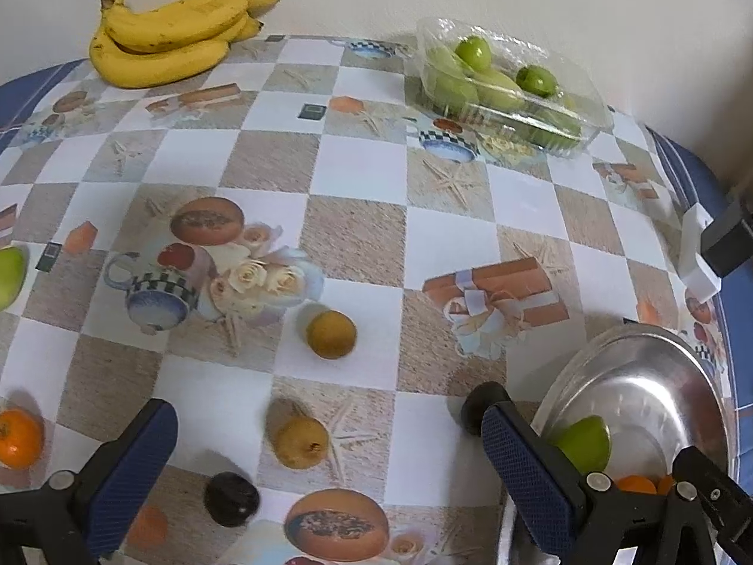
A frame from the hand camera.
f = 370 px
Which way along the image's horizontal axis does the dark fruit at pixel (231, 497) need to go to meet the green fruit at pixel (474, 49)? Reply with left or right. right
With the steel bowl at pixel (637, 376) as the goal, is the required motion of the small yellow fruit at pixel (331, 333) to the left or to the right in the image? right
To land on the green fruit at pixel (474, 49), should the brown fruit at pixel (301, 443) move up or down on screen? up
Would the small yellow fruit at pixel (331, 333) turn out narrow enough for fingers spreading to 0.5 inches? No
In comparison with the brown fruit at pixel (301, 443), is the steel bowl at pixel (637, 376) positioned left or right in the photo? right
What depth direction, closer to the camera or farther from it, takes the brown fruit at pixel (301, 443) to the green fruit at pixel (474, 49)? farther
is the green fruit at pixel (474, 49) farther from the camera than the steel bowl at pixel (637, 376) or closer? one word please farther
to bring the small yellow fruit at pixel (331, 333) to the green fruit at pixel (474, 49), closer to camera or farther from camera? farther
